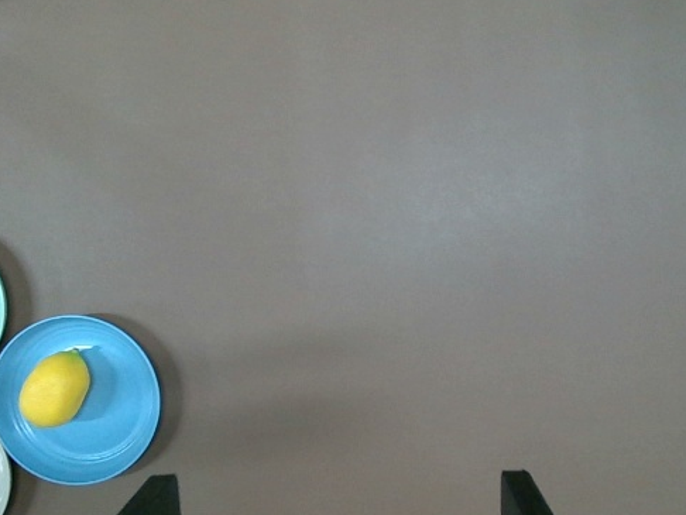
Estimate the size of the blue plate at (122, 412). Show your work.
Actual size ≈ 20.1 cm
Opposite edges: (12, 338), (136, 462)
Apparent size = √((136 - 12)² + (462 - 338)²) = 175 px
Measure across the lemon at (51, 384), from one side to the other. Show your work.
Actual size ≈ 6.5 cm
Opposite edges: (33, 369), (79, 408)
Apparent size = √((79 - 33)² + (408 - 369)²) = 60 px
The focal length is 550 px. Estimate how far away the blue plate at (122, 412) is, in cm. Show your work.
Depth = focal length × actual size / apparent size = 550 × 20.1 / 175 = 63.2 cm
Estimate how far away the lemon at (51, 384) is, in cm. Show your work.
Depth = focal length × actual size / apparent size = 550 × 6.5 / 60 = 59.6 cm
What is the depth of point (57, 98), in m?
0.630
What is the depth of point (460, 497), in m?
0.653
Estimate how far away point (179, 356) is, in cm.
64.5
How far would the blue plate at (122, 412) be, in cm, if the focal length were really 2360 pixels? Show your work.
Depth = focal length × actual size / apparent size = 2360 × 20.1 / 175 = 271.1 cm
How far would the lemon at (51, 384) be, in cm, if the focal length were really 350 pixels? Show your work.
Depth = focal length × actual size / apparent size = 350 × 6.5 / 60 = 37.9 cm
